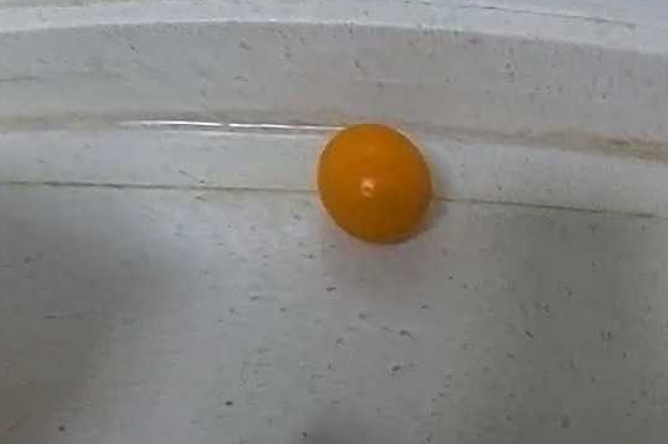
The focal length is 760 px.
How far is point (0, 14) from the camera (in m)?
0.224
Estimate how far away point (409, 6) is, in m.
0.213
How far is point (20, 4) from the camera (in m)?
0.223
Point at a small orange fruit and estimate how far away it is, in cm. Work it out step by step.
Position in the image: (371, 177)
Edges: (374, 124), (374, 242)
Span in pixels = 242 − 124 = 118 px
Actual span ≈ 3.4 cm
Distance = focal length × actual span / span in pixels = 760 × 3.4 / 118 = 21.9 cm
